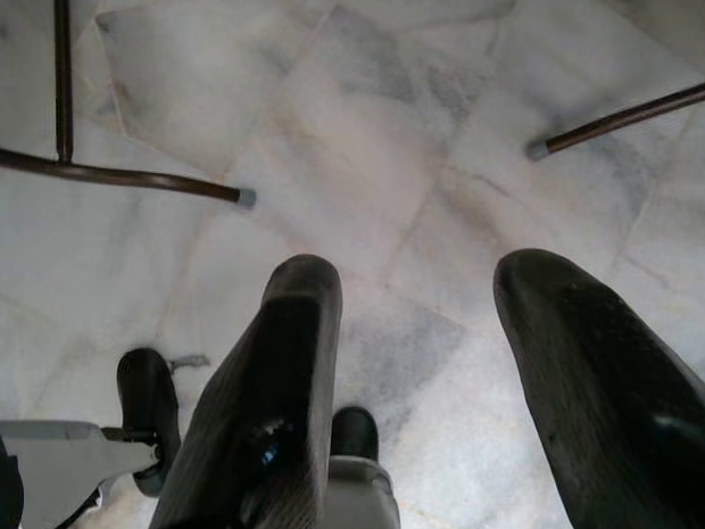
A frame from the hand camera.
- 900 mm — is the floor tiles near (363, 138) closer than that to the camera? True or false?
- true
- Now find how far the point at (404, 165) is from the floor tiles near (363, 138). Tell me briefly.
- I'd say 74 mm.
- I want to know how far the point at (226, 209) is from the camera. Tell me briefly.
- Maybe 670 mm.
